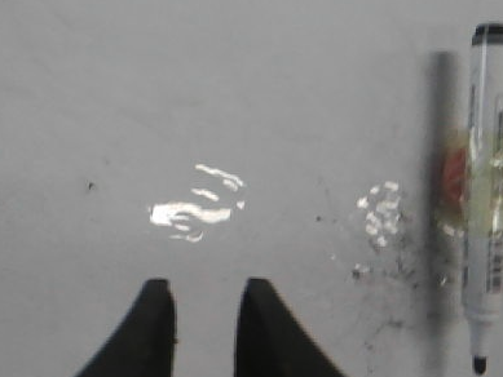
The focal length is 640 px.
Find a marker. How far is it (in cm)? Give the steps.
Position in the image: (492, 43)
Edges: (478, 375), (494, 24)
Apparent size = sqrt((494 - 478)^2 + (375 - 24)^2) = 351 px
Real size: about 14.2 cm
Depth = focal length * real size / apparent size = 640 * 14.2 / 351 = 25.9 cm
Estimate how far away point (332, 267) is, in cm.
24.6
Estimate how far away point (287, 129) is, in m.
0.238
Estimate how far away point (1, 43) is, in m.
0.202
